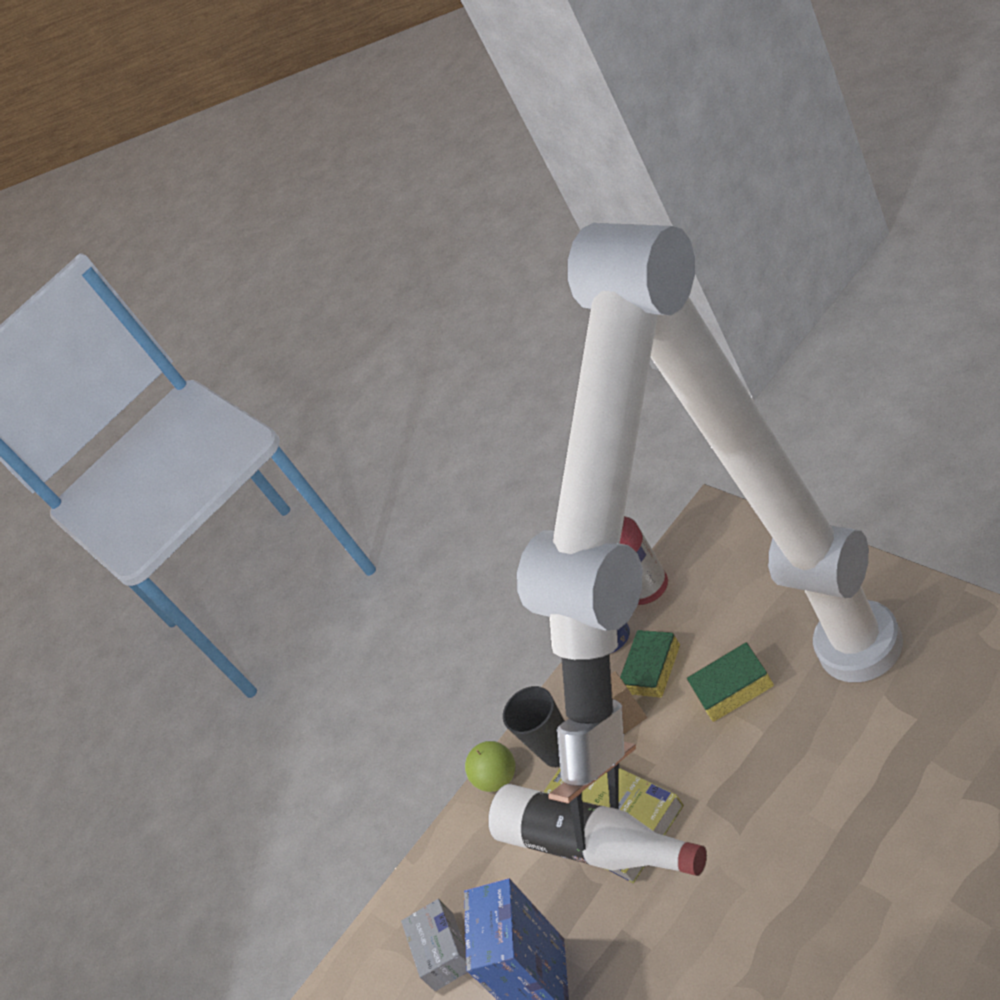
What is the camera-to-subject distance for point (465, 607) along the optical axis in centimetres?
329.1

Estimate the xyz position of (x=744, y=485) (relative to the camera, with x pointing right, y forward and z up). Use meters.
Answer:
(0.269, 1.691, 0.016)

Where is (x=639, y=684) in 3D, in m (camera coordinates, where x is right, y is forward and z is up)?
(0.187, 2.058, -0.247)

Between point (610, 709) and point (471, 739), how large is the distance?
1572 mm

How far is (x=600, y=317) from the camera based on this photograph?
1.444 meters

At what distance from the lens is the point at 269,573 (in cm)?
364.1

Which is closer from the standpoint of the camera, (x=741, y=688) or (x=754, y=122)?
(x=741, y=688)

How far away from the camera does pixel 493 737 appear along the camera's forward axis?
3.030 metres

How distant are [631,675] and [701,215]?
1.256m

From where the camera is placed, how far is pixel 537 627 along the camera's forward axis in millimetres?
3166

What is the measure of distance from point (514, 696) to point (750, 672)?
1.021 ft

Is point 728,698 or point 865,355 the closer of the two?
point 728,698

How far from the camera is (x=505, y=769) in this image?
6.722ft

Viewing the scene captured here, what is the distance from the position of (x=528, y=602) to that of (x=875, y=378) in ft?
6.257

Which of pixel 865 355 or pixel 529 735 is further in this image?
pixel 865 355

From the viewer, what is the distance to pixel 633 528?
211.0cm

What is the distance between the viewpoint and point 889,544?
291.5 centimetres
